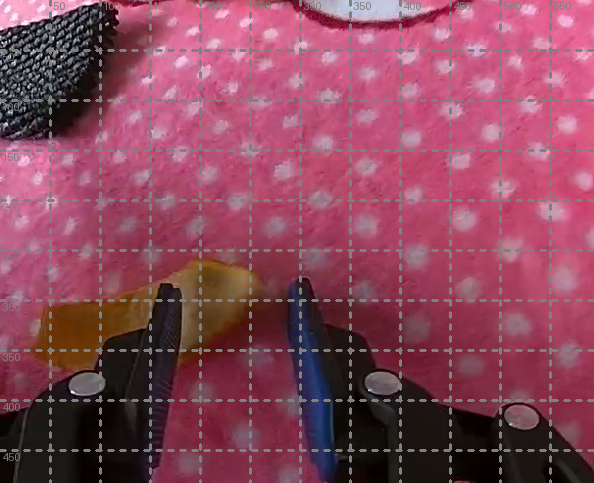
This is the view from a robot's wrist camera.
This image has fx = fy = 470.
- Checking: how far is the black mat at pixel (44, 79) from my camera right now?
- Close to 198 millimetres.
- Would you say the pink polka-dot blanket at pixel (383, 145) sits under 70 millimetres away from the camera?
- no
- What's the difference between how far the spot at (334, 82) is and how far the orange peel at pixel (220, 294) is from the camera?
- That's about 42 millimetres.
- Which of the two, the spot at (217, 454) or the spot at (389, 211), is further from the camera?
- Looks like the spot at (389, 211).
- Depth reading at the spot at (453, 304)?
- It's about 124 millimetres away.
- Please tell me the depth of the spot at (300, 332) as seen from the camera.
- Roughly 103 millimetres from the viewpoint.
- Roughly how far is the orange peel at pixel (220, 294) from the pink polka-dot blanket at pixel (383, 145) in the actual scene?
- Straight line: 73 millimetres.
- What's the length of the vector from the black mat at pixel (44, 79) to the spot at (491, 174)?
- My estimate is 203 millimetres.
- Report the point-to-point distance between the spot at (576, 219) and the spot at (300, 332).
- ~89 millimetres
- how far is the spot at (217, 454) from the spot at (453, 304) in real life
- Roughly 75 millimetres.
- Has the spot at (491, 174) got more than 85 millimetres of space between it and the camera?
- yes
